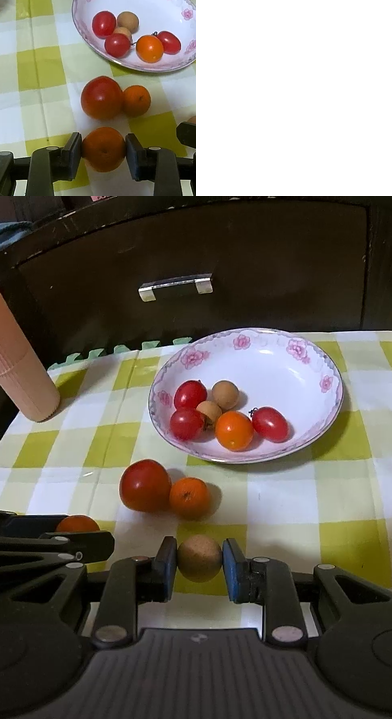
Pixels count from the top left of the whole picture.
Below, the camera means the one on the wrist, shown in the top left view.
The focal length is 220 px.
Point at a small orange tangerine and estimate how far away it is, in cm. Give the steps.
Pixel: (103, 150)
Opposite edges: (91, 131), (118, 166)
Apparent span = √((118 − 91)² + (166 − 131)²) = 44 px
Real span ≈ 3.0 cm
Distance = focal length × real span / apparent span = 220 × 3.0 / 44 = 15.0 cm
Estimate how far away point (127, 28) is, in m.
0.26
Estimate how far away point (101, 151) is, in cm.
13.8
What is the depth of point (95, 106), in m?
0.21
